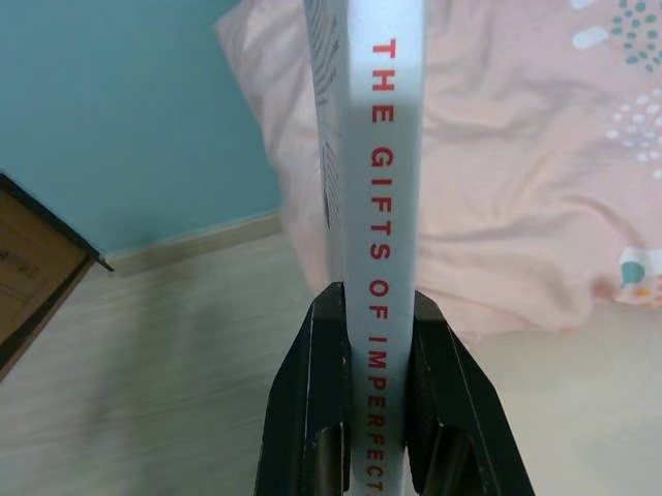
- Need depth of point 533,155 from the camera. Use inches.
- Around 11.7 inches.
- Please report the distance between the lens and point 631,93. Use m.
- Around 0.306 metres.
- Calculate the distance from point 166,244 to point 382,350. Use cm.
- Around 82.5 centimetres.
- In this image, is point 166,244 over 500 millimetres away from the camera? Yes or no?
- Yes.
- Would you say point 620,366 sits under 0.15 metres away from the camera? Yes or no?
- No.
